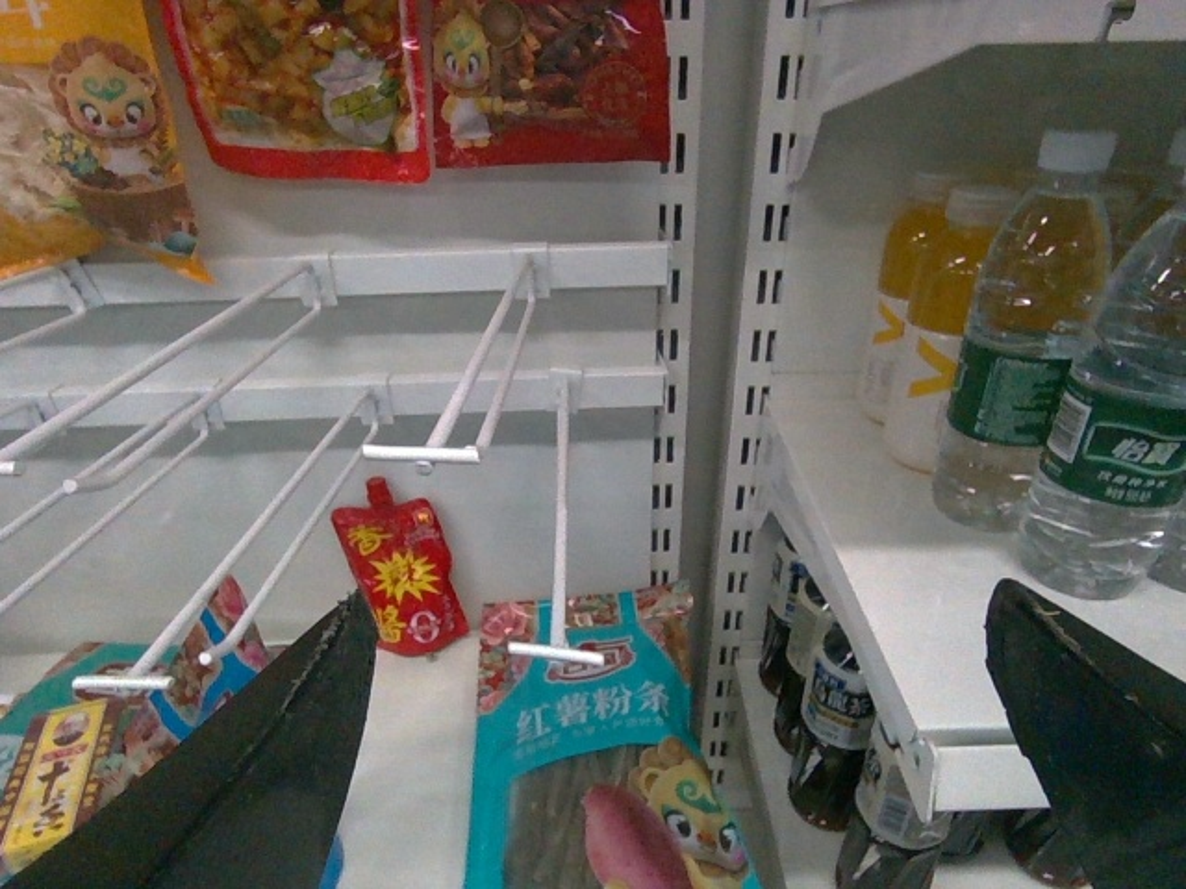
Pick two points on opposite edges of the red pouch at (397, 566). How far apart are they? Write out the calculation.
True size: about 8.7 cm
Endpoints: (358, 581), (447, 548)
Size in the image = sqrt((447 - 358)^2 + (581 - 548)^2) = 95 px
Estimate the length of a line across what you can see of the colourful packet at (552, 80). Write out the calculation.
True size: about 14.3 cm
Endpoints: (435, 83), (668, 78)
Size in the image = sqrt((668 - 435)^2 + (83 - 78)^2) = 233 px
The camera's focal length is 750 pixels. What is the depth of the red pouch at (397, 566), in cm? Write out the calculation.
Depth = focal length * true size / size in the image = 750 * 8.7 / 95 = 68.7 cm
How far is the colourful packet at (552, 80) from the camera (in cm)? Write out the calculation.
Depth = focal length * true size / size in the image = 750 * 14.3 / 233 = 46.0 cm
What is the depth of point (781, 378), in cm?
62.4
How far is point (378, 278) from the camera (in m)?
0.524
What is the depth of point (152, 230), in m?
0.469
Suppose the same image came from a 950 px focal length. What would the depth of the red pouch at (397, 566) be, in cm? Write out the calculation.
Depth = focal length * true size / size in the image = 950 * 8.7 / 95 = 87.0 cm
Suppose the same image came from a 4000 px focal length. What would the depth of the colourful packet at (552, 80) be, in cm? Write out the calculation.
Depth = focal length * true size / size in the image = 4000 * 14.3 / 233 = 245.5 cm
